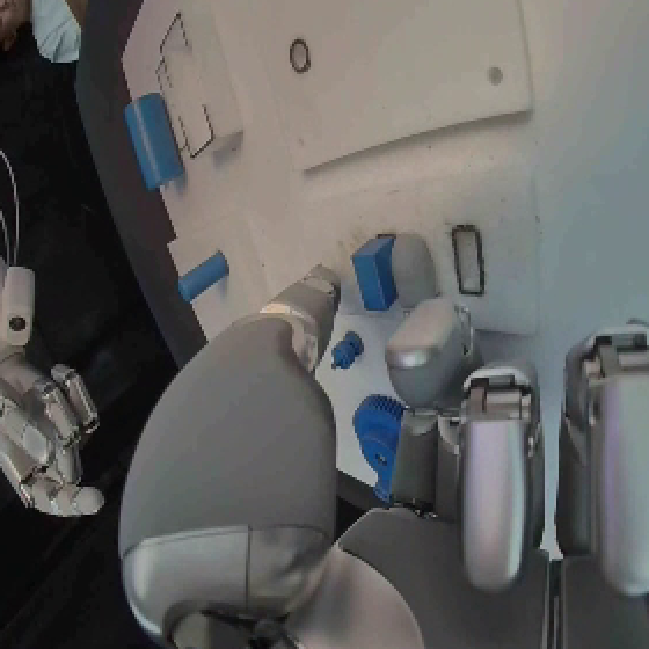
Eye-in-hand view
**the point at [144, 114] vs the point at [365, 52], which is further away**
the point at [144, 114]

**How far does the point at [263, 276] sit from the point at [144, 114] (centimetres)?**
14.1 cm

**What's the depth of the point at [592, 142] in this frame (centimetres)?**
6.9 cm

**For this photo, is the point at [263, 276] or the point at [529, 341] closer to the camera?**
the point at [529, 341]

